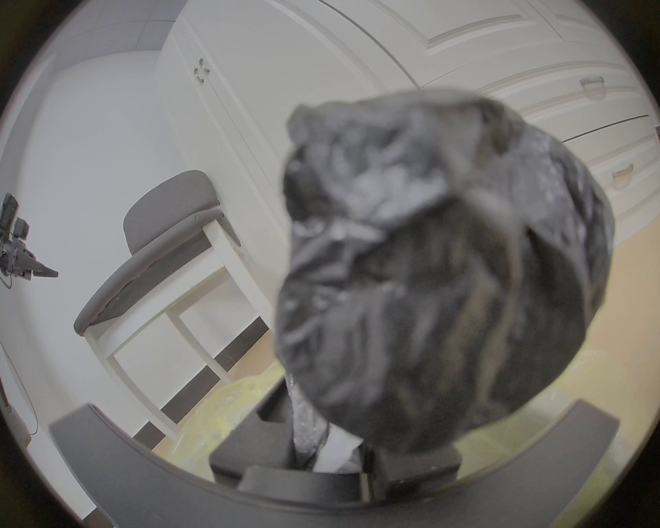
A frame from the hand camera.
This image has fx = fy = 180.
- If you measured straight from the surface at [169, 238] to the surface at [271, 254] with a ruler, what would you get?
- 383mm.
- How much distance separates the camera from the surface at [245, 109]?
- 361mm.
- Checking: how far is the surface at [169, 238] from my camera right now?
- 203mm.
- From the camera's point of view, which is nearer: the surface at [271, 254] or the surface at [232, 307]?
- The surface at [271, 254].
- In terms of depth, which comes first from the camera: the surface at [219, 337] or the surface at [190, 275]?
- The surface at [190, 275].
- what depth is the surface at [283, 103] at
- 318mm.
